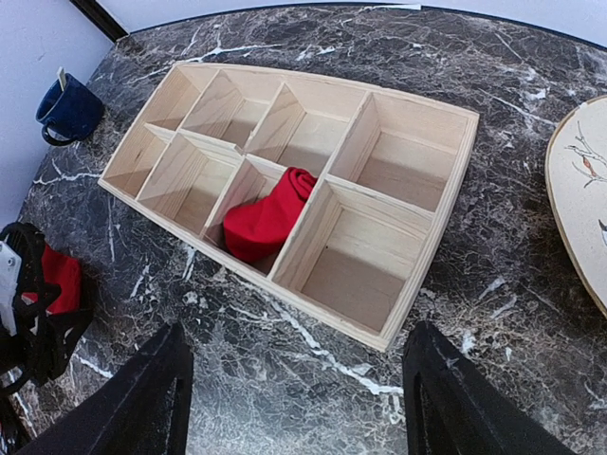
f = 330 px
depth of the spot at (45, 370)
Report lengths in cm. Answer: approx. 22 cm
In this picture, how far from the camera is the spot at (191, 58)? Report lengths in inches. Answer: approx. 16 in
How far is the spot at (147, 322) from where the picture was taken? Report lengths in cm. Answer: approx. 28 cm
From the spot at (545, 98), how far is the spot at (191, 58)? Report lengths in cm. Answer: approx. 43 cm
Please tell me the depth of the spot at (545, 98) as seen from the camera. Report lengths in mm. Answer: approx. 213 mm
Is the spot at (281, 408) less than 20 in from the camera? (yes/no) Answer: yes
